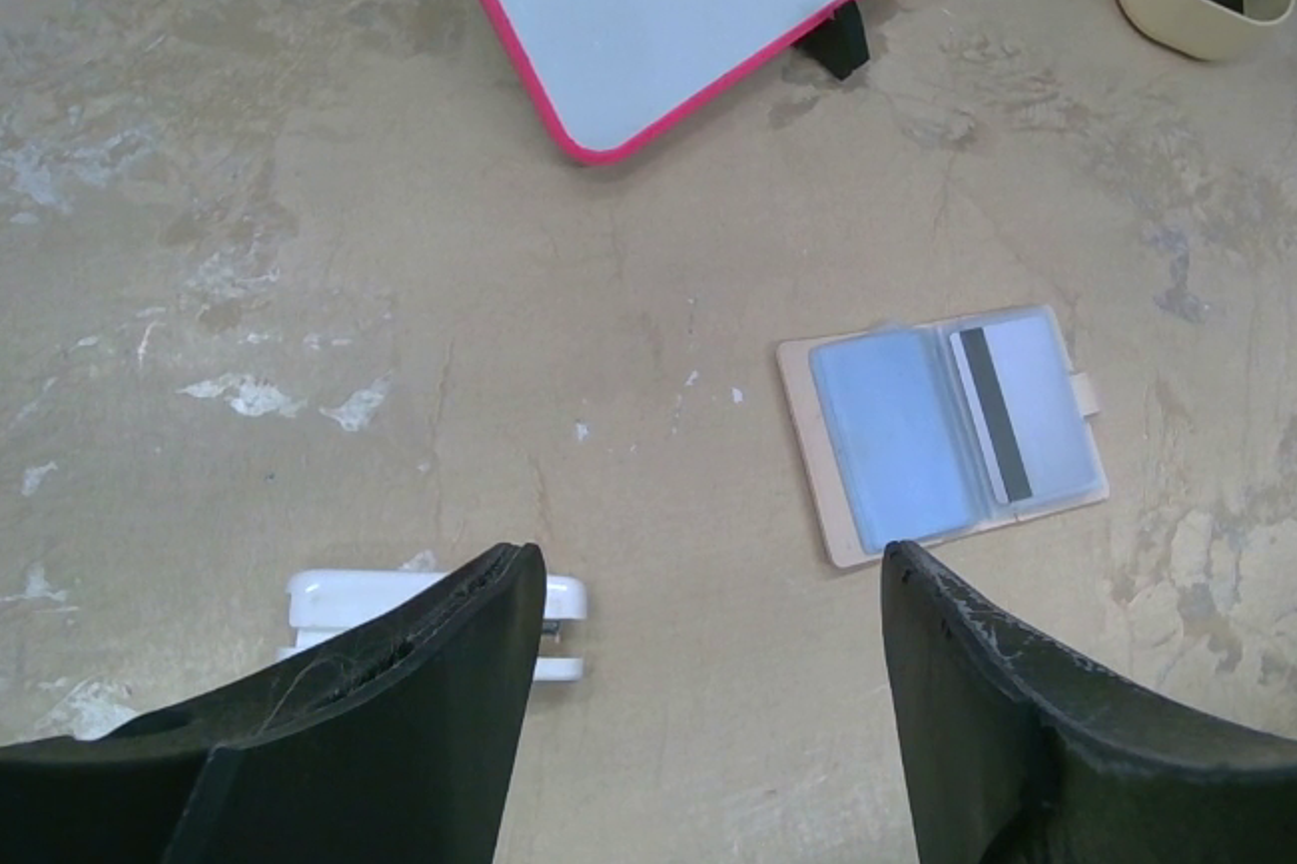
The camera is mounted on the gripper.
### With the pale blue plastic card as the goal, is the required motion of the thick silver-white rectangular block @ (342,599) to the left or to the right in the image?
right

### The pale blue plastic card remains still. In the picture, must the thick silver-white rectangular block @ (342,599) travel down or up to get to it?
up

